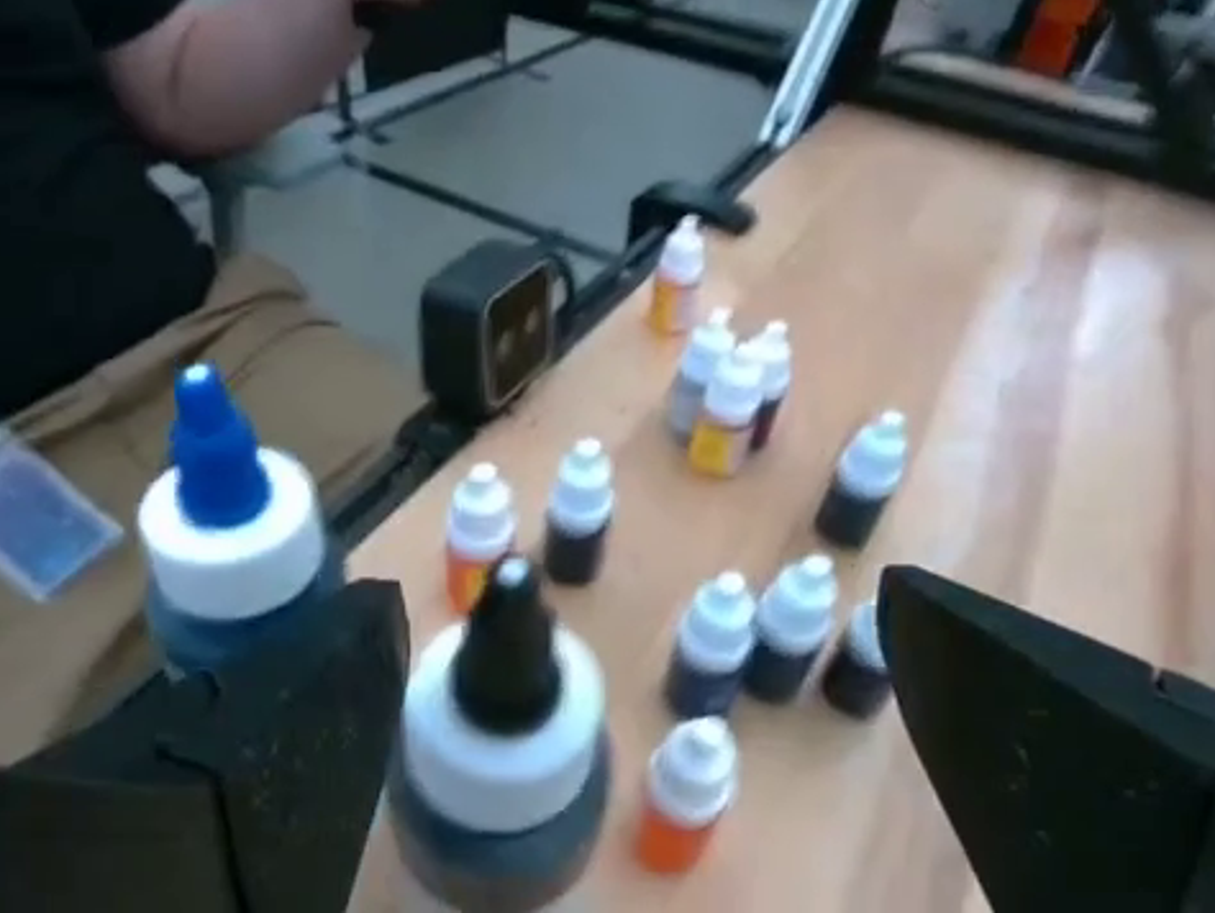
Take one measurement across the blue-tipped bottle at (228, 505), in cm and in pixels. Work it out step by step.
True size ~ 2.7 cm
Edge pixels: (144, 544), (305, 471)
Apparent size = sqrt((305 - 144)**2 + (544 - 471)**2) = 177 px
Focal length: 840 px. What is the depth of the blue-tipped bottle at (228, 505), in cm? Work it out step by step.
Distance from the camera = focal length * true size / apparent size = 840 * 2.7 / 177 = 12.8 cm
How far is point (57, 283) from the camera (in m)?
0.508
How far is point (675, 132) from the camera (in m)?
2.730
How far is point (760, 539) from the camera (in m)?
0.270
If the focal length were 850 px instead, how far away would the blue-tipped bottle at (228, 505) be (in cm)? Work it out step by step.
Distance from the camera = focal length * true size / apparent size = 850 * 2.7 / 177 = 13.0 cm
